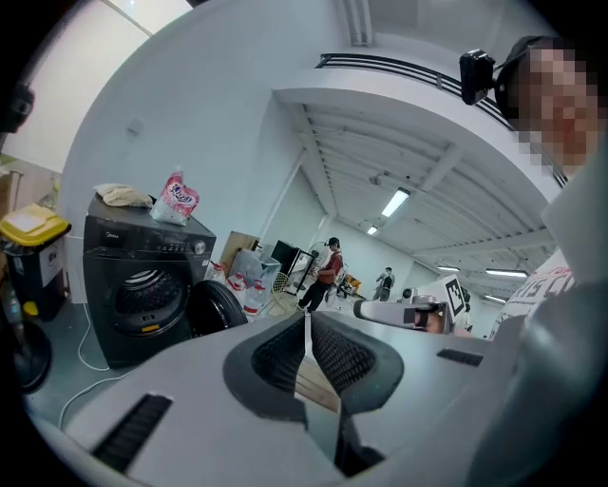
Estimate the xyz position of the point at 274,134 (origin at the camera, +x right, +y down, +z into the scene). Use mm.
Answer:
(-385, -1349, 1537)

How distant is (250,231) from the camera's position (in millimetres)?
2059

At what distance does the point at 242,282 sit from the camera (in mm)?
1246

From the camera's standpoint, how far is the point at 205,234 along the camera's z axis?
24.71 inches

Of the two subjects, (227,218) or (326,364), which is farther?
(227,218)

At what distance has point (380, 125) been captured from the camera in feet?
4.230

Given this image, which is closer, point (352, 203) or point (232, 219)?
point (232, 219)

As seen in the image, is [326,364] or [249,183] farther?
[249,183]

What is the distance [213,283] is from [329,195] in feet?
13.802

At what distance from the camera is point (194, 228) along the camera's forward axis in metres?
0.618

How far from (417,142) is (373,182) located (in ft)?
2.615

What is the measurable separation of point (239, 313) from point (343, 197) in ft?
13.482

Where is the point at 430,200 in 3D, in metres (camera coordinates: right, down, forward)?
(2.160, -0.716, 1.944)

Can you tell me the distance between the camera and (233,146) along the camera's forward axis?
1185 mm

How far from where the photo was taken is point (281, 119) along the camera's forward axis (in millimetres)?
1483

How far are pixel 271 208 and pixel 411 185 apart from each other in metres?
2.301

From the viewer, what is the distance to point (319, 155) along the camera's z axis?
2555 mm

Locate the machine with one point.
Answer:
[142, 291]
